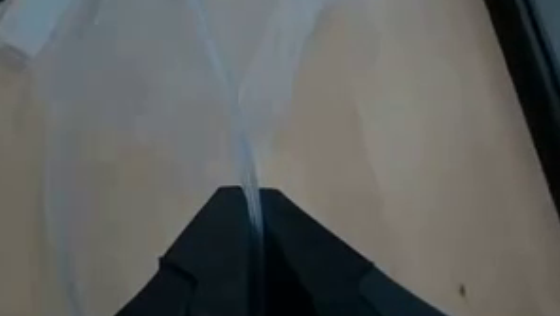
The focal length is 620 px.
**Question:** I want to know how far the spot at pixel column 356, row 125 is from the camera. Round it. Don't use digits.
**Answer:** thirty-three centimetres

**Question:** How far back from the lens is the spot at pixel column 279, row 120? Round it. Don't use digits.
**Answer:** thirty centimetres

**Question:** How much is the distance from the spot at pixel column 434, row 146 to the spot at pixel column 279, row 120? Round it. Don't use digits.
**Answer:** ten centimetres

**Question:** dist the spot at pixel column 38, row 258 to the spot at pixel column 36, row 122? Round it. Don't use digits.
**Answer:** five centimetres

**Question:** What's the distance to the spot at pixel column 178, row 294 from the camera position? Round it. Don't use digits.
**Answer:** seven centimetres

